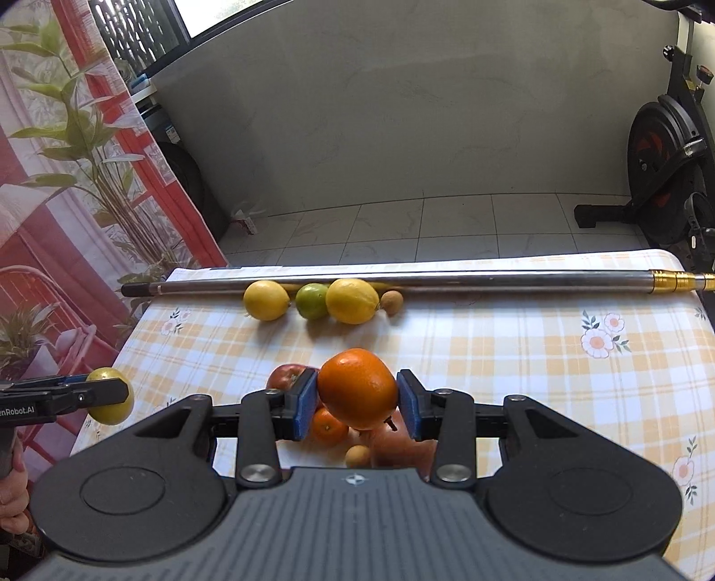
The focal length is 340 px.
Prompt: Suppose the orange at (356, 386) and the lemon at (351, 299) were aligned directly in front of the lens, one behind the other. Which would hide the other, the lemon or the orange at (356, 386)?
Response: the orange

Prompt: If the lemon and the orange at (356, 386) were lined up directly in front of the lens without changing how far each is from it, which would stay fully visible, the orange at (356, 386) or the lemon?
Response: the orange

